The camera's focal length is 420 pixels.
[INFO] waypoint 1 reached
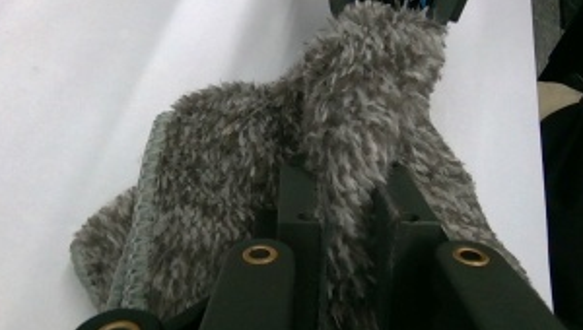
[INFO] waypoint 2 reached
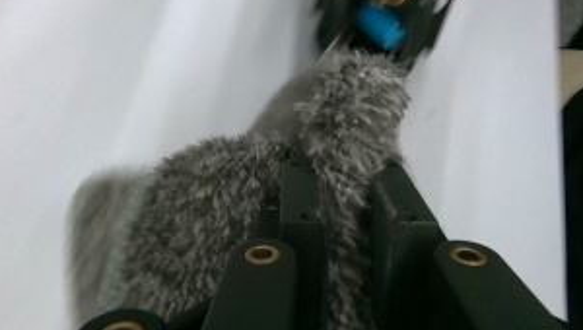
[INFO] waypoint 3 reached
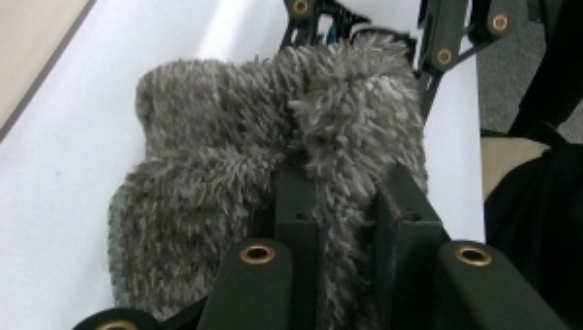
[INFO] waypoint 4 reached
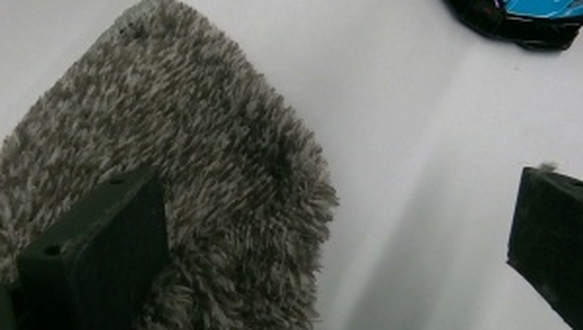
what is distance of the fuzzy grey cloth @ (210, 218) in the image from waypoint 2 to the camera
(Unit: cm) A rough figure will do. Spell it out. Ten centimetres.
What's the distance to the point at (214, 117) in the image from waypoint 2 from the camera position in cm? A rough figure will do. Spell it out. Twenty centimetres.
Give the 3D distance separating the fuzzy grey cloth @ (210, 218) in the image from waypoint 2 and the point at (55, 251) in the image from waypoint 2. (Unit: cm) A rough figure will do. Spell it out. Eleven centimetres.
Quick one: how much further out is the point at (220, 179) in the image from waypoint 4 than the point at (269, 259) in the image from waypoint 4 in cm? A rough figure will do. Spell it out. Two centimetres.
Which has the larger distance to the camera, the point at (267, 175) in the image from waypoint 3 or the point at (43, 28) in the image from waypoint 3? The point at (43, 28) in the image from waypoint 3.
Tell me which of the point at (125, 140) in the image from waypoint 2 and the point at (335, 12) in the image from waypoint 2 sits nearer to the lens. The point at (335, 12) in the image from waypoint 2.
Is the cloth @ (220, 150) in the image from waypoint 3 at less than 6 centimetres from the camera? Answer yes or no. No.
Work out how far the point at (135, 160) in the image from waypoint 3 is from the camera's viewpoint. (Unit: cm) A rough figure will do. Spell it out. Twenty-six centimetres.
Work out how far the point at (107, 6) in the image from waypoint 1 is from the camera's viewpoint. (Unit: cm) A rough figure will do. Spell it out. Twenty-two centimetres.
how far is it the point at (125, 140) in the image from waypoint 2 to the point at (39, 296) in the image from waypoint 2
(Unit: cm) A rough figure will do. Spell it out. Seven centimetres.
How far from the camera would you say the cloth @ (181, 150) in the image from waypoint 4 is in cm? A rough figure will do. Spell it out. Thirteen centimetres.
